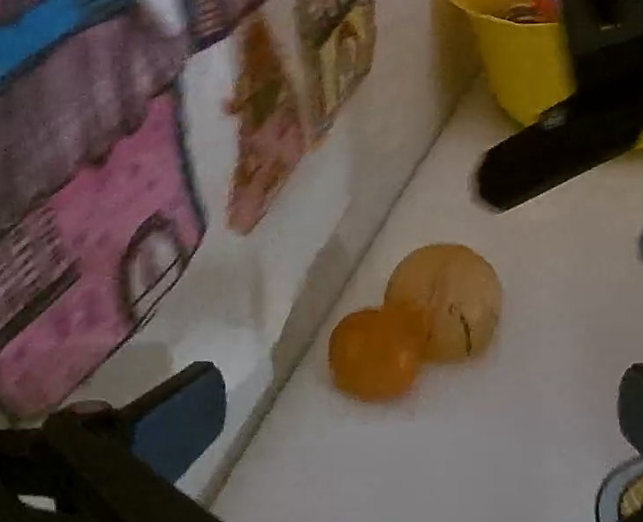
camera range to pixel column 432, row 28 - 37.6 cm
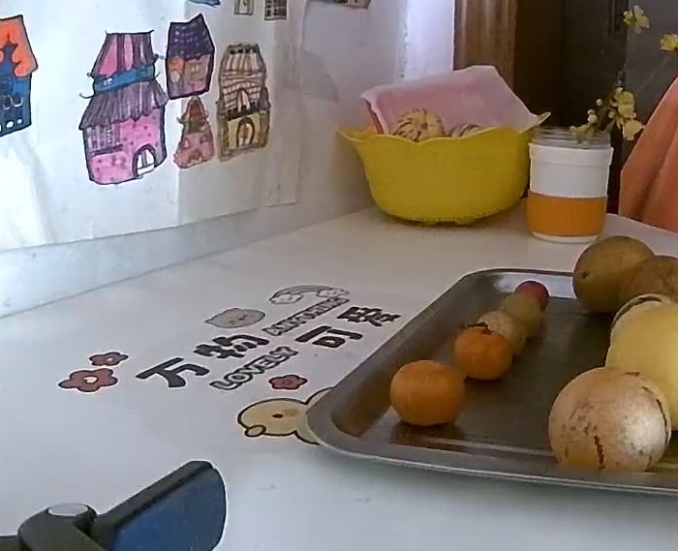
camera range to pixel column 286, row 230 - 72.9 cm
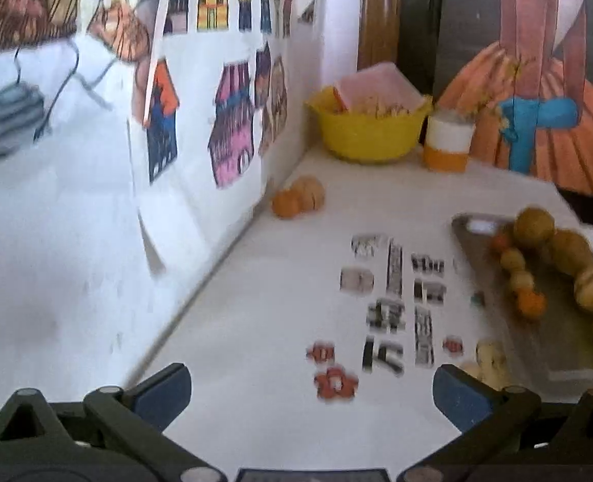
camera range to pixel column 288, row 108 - 50.4 cm
